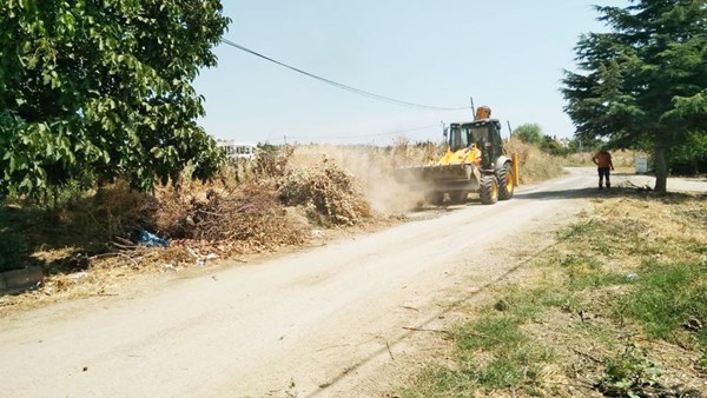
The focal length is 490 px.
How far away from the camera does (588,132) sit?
20391 millimetres

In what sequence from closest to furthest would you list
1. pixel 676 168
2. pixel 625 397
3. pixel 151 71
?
pixel 625 397 → pixel 151 71 → pixel 676 168

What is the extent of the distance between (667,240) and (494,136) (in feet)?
30.3

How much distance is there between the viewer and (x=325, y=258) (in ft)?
31.3

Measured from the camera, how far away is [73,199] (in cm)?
1330

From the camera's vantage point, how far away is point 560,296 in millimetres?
6184

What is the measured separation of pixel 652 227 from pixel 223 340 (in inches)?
374

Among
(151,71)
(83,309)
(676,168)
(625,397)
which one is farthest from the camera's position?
(676,168)

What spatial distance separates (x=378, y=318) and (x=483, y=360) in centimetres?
162

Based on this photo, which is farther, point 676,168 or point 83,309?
point 676,168

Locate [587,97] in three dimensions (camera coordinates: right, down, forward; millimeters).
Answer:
(9717, -4235, 20312)

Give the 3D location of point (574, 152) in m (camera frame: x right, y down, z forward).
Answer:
(34.96, -7.37, 77.38)

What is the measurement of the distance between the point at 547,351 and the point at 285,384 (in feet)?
8.08

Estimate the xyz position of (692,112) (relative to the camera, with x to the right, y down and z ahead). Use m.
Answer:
(11.50, -2.94, 16.59)

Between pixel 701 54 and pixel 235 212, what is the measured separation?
1681cm

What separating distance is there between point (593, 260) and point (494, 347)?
406cm

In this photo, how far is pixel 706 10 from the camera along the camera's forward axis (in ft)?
58.4

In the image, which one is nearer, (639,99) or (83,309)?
(83,309)

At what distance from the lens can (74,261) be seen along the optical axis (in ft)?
31.2

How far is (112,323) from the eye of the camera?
238 inches

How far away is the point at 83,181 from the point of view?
11500mm

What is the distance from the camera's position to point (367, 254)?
9688 mm

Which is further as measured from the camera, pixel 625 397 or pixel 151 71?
pixel 151 71
